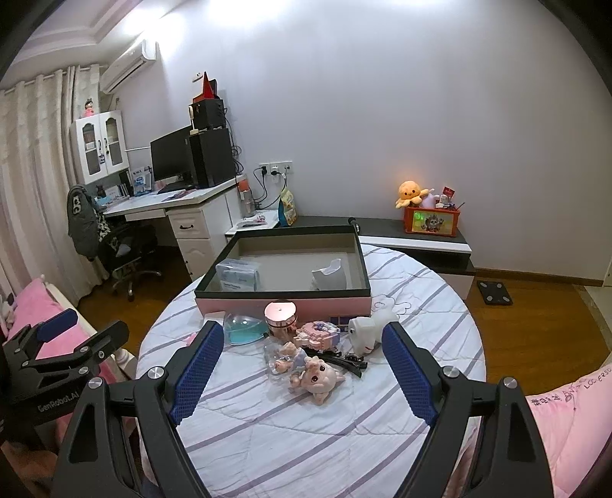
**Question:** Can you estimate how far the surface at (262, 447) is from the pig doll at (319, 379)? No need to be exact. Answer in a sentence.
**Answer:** The 3D distance between the pig doll at (319, 379) and the surface at (262, 447) comes to 10 centimetres.

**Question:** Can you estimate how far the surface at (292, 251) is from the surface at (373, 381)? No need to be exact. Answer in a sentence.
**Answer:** The 3D distance between the surface at (373, 381) and the surface at (292, 251) comes to 36 centimetres.

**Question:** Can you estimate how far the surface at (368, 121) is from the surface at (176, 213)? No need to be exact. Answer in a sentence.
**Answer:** The 3D distance between the surface at (176, 213) and the surface at (368, 121) comes to 128 centimetres.

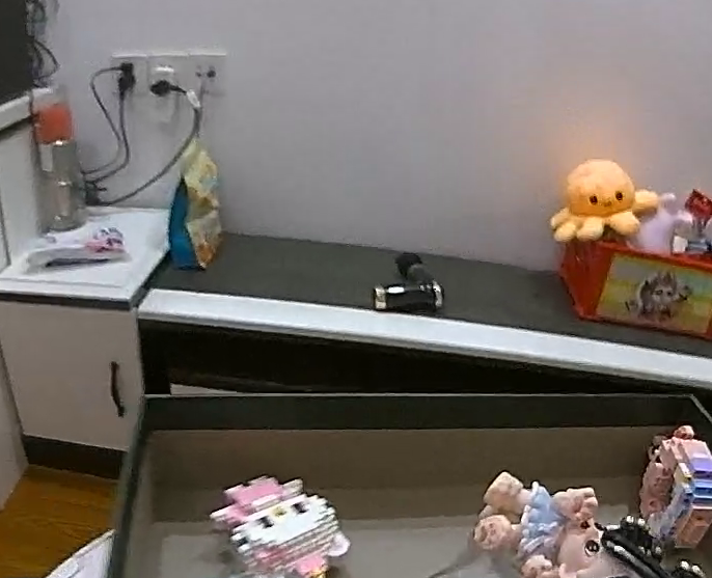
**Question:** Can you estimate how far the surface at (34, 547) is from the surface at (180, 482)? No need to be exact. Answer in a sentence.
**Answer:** The 3D distance between the surface at (180, 482) and the surface at (34, 547) comes to 100 centimetres.

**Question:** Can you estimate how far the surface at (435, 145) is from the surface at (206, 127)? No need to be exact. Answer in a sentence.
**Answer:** The 3D distance between the surface at (206, 127) and the surface at (435, 145) comes to 46 centimetres.

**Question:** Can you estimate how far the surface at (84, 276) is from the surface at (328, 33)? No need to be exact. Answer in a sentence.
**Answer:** The 3D distance between the surface at (328, 33) and the surface at (84, 276) comes to 65 centimetres.

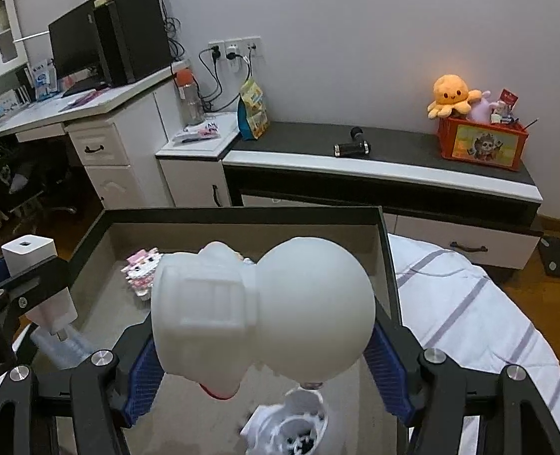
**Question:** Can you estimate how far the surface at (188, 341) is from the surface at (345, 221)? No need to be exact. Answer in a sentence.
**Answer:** The 3D distance between the surface at (345, 221) and the surface at (188, 341) comes to 20 centimetres.

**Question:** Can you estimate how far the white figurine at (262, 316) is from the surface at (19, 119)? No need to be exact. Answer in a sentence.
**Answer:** The 3D distance between the surface at (19, 119) and the white figurine at (262, 316) comes to 195 centimetres.

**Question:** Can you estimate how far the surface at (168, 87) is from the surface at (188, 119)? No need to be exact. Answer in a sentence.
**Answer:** The 3D distance between the surface at (188, 119) and the surface at (168, 87) comes to 19 centimetres.

